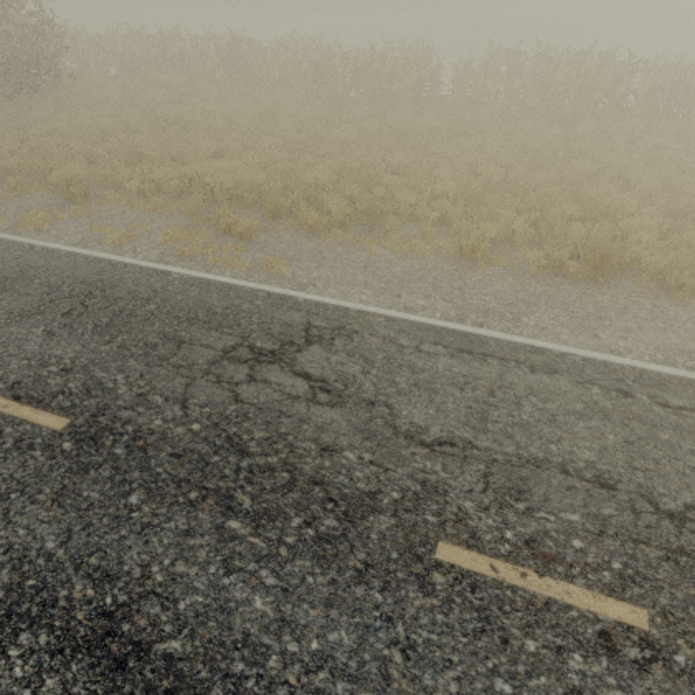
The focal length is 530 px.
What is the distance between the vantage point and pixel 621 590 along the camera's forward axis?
4375 mm

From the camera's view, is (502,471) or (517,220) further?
(517,220)

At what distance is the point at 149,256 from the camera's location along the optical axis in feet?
30.4

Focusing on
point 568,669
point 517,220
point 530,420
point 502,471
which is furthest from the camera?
point 517,220

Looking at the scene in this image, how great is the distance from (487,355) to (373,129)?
10.4 metres

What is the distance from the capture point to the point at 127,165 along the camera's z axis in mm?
12760

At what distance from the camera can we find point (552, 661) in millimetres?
3915

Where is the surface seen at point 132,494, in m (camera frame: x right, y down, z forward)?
(-2.07, 1.41, 4.91)

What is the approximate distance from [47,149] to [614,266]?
13.9 meters

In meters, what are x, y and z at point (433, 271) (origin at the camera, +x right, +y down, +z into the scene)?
(1.43, -1.29, 9.12)

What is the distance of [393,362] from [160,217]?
663cm

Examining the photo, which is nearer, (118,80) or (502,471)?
(502,471)

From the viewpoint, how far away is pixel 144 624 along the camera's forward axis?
3972 millimetres

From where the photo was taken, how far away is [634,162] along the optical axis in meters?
13.1

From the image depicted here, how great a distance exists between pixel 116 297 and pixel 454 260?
18.6 feet

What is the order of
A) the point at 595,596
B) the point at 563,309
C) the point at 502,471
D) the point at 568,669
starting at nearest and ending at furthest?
the point at 568,669 → the point at 595,596 → the point at 502,471 → the point at 563,309

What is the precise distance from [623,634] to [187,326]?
589 cm

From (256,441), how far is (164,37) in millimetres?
21362

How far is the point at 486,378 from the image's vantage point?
258 inches

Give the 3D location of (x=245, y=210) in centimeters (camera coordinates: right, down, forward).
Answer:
(-219, -289, 1108)

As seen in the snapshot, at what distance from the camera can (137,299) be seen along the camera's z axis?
7783mm

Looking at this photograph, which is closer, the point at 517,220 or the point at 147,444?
the point at 147,444

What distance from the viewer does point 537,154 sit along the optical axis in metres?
13.2
